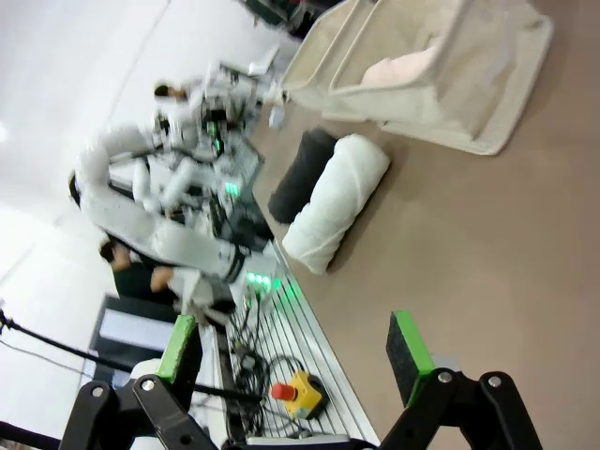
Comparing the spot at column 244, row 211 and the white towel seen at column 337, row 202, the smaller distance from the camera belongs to the white towel seen at column 337, row 202.
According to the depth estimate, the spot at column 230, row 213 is 82 inches from the camera.
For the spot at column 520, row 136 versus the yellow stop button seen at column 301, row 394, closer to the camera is the spot at column 520, row 136.
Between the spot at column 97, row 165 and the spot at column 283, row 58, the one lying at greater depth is the spot at column 283, row 58.
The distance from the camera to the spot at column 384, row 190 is 19 inches.
